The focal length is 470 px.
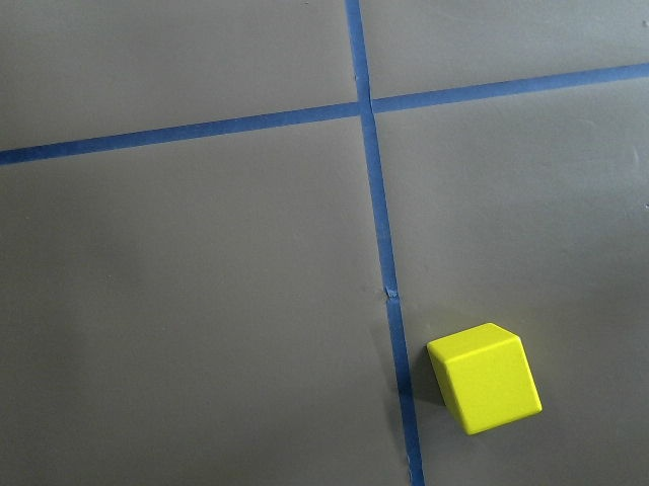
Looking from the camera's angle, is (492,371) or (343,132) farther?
(343,132)

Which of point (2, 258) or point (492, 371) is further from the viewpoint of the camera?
point (2, 258)

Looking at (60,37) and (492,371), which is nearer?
(492,371)

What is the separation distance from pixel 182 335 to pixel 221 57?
0.651 ft

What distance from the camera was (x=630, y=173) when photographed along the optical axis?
1.094ft

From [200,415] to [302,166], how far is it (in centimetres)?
19.1

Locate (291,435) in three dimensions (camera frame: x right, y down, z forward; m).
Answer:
(-0.024, 0.135, 0.334)

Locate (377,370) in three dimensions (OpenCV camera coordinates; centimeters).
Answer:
(3.7, 8.8, 33.4)

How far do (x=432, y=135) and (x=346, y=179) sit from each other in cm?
6.8

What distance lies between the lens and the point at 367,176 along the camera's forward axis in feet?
1.092

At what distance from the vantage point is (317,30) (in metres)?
0.331

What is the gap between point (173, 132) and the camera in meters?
0.332

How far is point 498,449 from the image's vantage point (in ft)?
1.100

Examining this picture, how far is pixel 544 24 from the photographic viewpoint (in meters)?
0.332

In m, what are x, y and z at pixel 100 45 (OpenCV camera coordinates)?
(-0.157, -0.141, 0.331)

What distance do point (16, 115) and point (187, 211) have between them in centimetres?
13.8

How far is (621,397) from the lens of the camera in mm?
335

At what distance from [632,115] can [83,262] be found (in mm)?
402

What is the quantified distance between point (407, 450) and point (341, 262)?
0.464ft

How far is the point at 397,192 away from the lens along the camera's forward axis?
1.093 ft

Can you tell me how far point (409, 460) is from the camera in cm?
33.5
